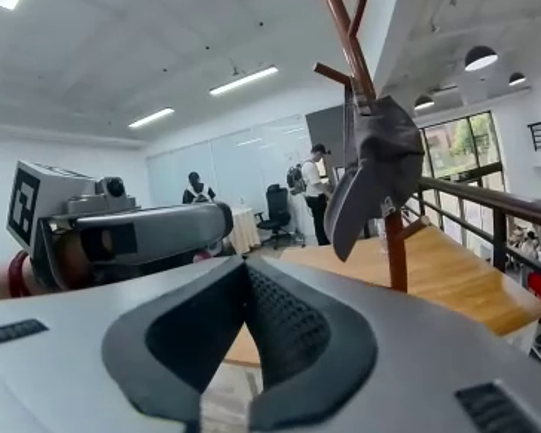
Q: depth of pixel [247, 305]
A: Approx. 0.115 m
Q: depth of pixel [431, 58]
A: Approx. 3.182 m
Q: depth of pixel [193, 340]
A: Approx. 0.086 m
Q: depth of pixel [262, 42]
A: Approx. 2.993 m
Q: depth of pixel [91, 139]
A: Approx. 3.697 m
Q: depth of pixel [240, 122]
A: Approx. 4.210 m
